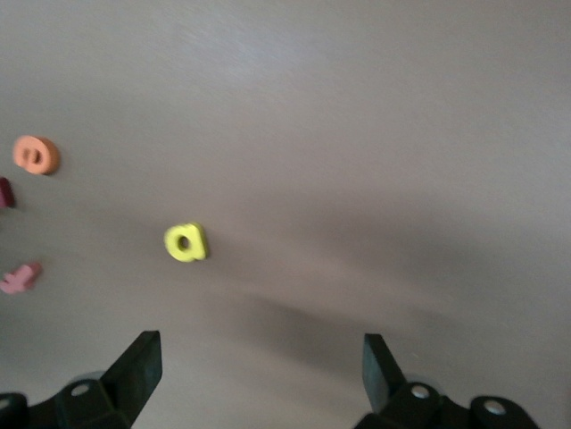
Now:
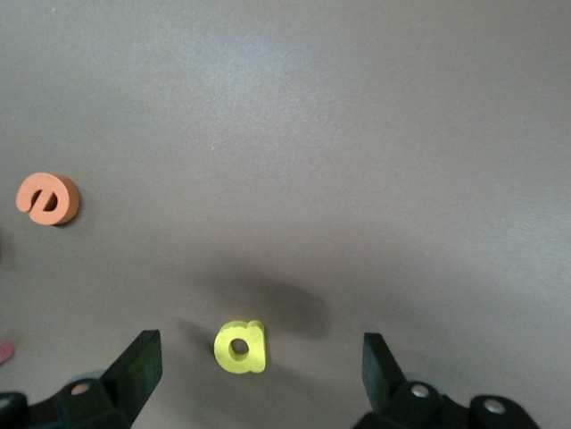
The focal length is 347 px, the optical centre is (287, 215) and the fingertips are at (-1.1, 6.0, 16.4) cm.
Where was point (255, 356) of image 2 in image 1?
[196, 249]
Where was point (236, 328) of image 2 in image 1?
[180, 228]
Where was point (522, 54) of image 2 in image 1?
out of view
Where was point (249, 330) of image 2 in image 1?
[189, 230]
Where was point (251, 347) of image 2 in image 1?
[192, 243]
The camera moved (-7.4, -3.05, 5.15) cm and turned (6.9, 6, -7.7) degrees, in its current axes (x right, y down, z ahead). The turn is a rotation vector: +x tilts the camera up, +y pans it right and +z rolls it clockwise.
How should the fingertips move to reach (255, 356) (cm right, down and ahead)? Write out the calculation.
Match in image 1: (196, 249)
Lens distortion: small
Without the rotation = (196, 249) rotated by (-6.9, -6, 7.7) degrees = (147, 278)
Parallax in x = 147 - 255 = -108 px
Pixels from centre = 147 - 287 = -140 px
Depth = (focal length * move right - pixels from centre * move ahead) / parallax = (347 * (-7.4) - (-140) * 5.15) / (-108) = (-2567.8 - (-721)) / (-108) = -1846.8 / (-108) = 17.1 cm
Right of the camera = (x - centre x) * depth / focal length = (255 - 287) * 17.1 / 347 = -1.6 cm
Down from the camera = (y - centre y) * depth / focal length = (356 - 215) * 17.1 / 347 = 6.9 cm
From the fingertips = (right, down, depth) - fingertips = (-1.6, 6.9, 17.1) - (-1.1, 6.0, 16.4) = (-0.5, 0.9, 0.7) cm
Between the fingers? maybe
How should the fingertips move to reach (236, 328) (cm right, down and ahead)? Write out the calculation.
Match in image 1: (180, 228)
Lens distortion: small
Without the rotation = (180, 228) rotated by (-6.9, -6, 7.7) degrees = (134, 254)
Parallax in x = 134 - 236 = -102 px
Pixels from centre = 134 - 287 = -153 px
Depth = (focal length * move right - pixels from centre * move ahead) / parallax = (347 * (-7.4) - (-153) * 5.15) / (-102) = (-2567.8 - (-787.95)) / (-102) = -1779.85 / (-102) = 17.4 cm
Right of the camera = (x - centre x) * depth / focal length = (236 - 287) * 17.4 / 347 = -2.6 cm
Down from the camera = (y - centre y) * depth / focal length = (328 - 215) * 17.4 / 347 = 5.7 cm
From the fingertips = (right, down, depth) - fingertips = (-2.6, 5.7, 17.4) - (-1.1, 6.0, 16.4) = (-1.5, -0.3, 1.0) cm
Between the fingers? maybe
